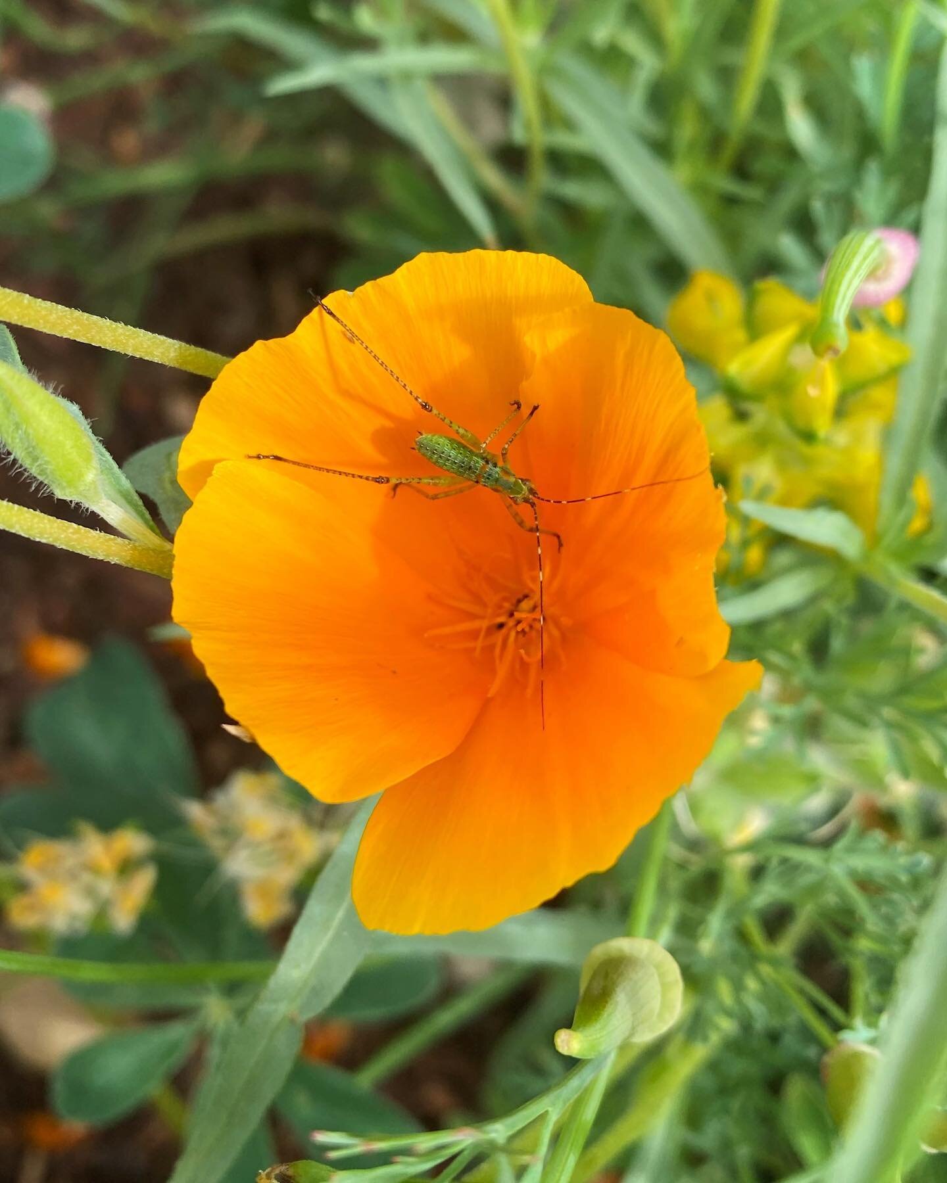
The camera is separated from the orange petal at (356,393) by 145 mm.
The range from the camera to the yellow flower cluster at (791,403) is 151 mm.
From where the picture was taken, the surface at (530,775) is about 141 mm away.
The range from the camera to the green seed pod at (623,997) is 134 mm.
